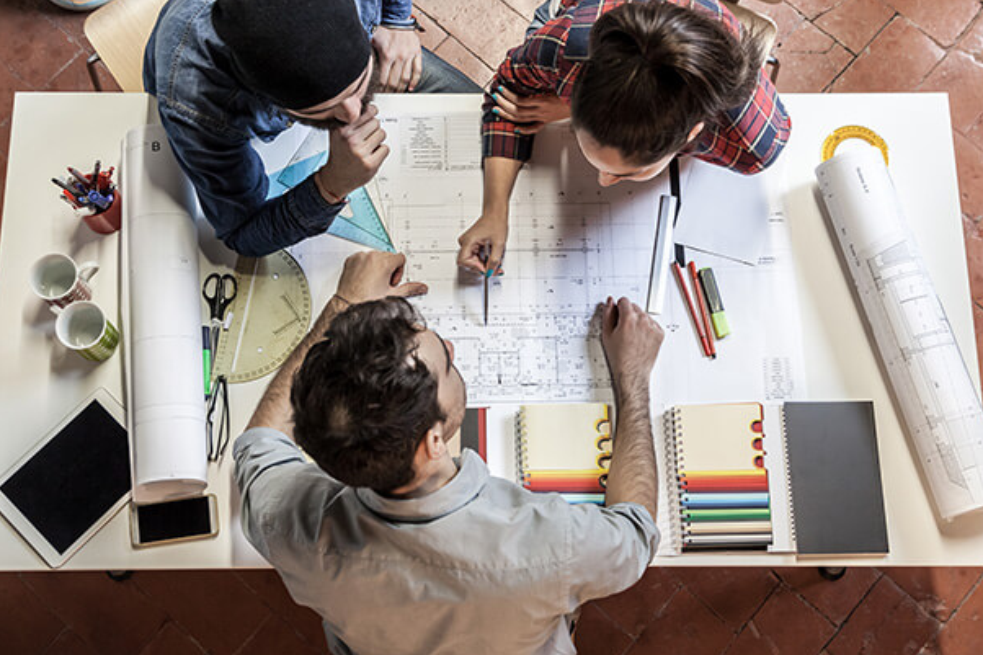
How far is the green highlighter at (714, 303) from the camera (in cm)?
180.6
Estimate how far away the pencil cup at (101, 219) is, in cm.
180.6
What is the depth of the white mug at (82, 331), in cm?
174.2
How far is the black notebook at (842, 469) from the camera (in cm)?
171.0
